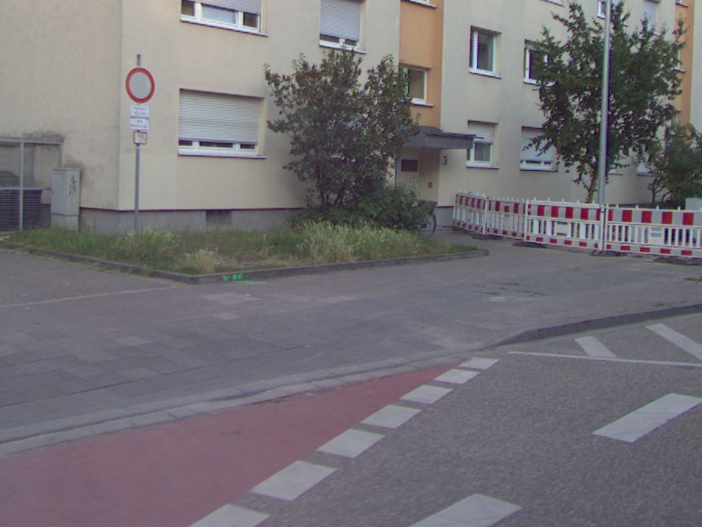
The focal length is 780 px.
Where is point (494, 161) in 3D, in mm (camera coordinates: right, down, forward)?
(4456, -3128, 25496)

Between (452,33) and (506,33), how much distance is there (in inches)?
113

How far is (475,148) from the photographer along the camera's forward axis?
81.0 ft

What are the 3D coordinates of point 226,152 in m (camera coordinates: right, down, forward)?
(-2.76, -2.35, 17.13)

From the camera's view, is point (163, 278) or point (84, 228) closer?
point (163, 278)

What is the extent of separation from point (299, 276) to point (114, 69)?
21.5 feet

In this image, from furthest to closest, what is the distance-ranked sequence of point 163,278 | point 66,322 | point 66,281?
point 163,278 → point 66,281 → point 66,322

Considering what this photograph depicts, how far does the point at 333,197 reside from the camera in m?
19.7

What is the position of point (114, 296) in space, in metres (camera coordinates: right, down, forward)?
(-2.77, 0.39, 8.91)

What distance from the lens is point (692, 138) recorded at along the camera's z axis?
106 feet

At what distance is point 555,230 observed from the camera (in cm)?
2274

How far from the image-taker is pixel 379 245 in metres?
14.1

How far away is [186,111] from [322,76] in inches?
119

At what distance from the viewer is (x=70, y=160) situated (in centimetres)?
1647

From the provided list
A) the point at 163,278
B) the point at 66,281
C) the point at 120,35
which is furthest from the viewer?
the point at 120,35

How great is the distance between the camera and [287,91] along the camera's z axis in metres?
17.2

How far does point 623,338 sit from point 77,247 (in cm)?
860

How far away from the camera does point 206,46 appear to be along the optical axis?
16387 mm

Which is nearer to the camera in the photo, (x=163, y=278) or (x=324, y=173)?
(x=163, y=278)

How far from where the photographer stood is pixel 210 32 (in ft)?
54.0

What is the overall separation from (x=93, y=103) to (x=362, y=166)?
595cm

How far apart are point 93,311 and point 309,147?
1043 centimetres
